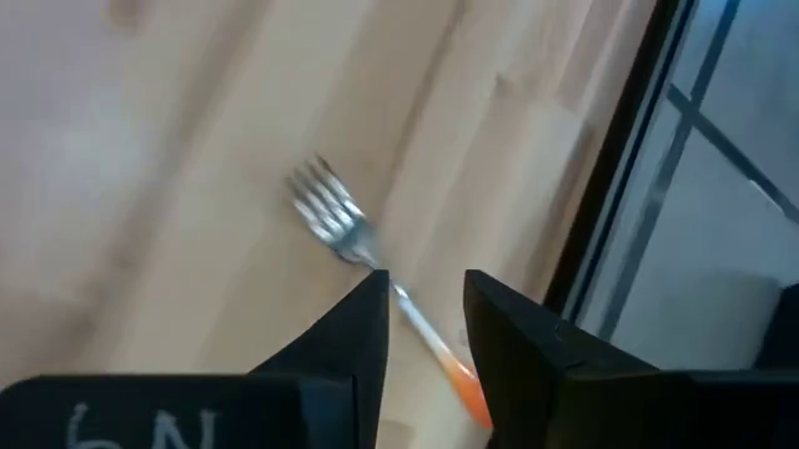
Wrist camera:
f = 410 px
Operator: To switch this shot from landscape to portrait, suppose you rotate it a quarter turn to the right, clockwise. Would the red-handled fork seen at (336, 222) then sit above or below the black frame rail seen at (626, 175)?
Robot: above
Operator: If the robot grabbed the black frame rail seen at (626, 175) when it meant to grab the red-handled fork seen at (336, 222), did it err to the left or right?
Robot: right
